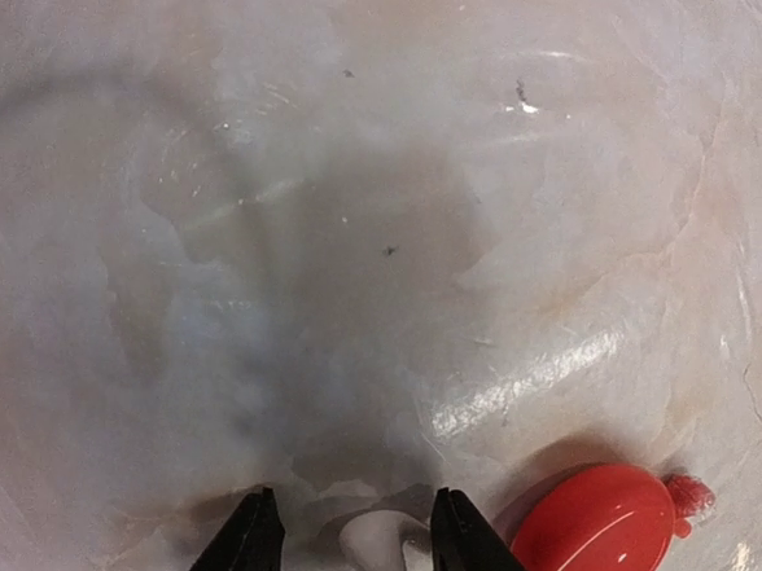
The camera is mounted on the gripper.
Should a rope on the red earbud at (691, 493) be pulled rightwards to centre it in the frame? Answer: no
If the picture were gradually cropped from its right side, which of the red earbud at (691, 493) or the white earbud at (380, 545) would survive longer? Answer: the white earbud
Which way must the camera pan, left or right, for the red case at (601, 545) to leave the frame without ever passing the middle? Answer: left
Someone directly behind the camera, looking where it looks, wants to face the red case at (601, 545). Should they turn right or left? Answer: right
